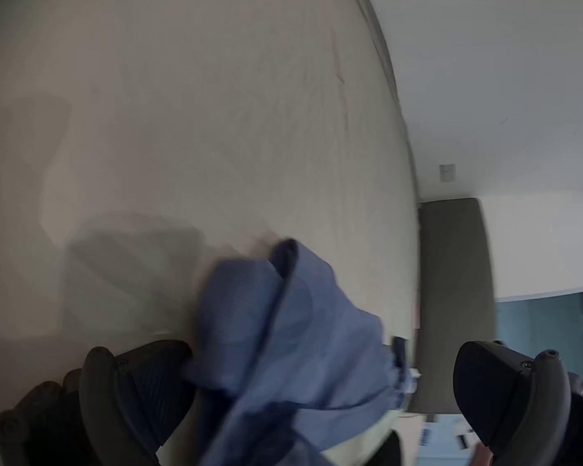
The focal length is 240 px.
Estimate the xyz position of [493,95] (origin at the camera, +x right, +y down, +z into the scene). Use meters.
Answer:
(1.081, -0.777, 0.809)

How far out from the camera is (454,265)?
1.233 meters

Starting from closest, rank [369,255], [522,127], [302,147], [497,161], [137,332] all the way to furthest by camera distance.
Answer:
1. [137,332]
2. [302,147]
3. [369,255]
4. [522,127]
5. [497,161]

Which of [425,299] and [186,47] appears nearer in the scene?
[186,47]

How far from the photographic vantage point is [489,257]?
113.0 cm

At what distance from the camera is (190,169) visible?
101 millimetres

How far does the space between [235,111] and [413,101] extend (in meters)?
1.363

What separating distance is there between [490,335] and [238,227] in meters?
1.458

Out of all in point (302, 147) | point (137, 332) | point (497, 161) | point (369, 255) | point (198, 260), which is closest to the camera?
point (137, 332)

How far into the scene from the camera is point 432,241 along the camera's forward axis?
1.402m

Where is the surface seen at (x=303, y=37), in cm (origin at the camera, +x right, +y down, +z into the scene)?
(0.4, -20.6, 19.2)

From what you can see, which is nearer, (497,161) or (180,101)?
(180,101)

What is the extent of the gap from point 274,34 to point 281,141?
100 mm

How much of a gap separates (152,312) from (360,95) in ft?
1.423

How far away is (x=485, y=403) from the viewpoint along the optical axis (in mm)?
46

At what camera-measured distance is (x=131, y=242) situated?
76mm

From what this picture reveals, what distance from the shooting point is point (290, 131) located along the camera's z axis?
172 mm

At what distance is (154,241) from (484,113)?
1.584 meters

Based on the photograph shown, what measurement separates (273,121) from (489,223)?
1.813 m

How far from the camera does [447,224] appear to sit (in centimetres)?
140.6

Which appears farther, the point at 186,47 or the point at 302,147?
the point at 302,147

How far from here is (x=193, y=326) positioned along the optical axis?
9.7 centimetres

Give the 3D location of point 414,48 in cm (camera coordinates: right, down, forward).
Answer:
(57.1, -93.2, 81.7)
